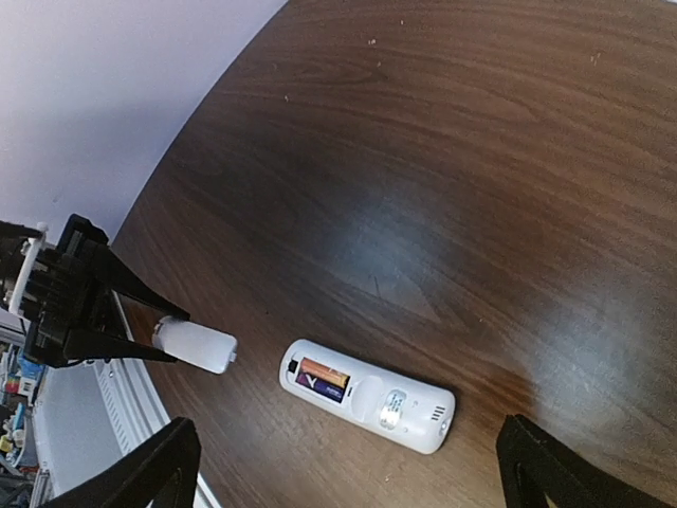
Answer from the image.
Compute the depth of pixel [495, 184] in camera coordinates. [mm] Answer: Seen from the camera, pixel [495, 184] lies at a depth of 261 millimetres.
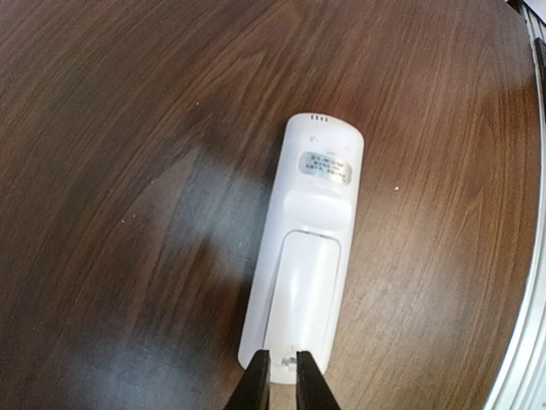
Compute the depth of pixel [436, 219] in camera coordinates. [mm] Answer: Seen from the camera, pixel [436, 219] lies at a depth of 169 millimetres.
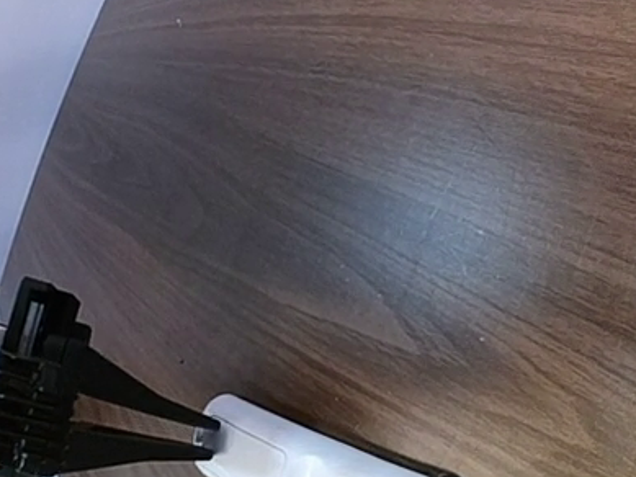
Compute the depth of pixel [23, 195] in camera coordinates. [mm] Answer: Seen from the camera, pixel [23, 195] lies at a depth of 716 millimetres.
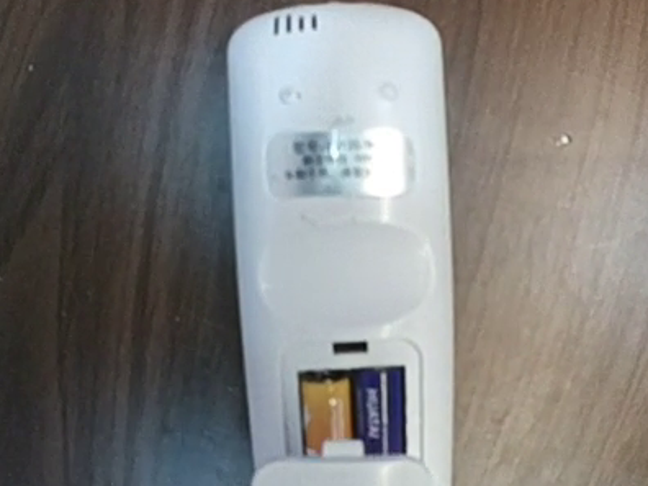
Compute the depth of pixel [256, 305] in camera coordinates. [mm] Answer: Seen from the camera, pixel [256, 305] lies at a depth of 107 millimetres.
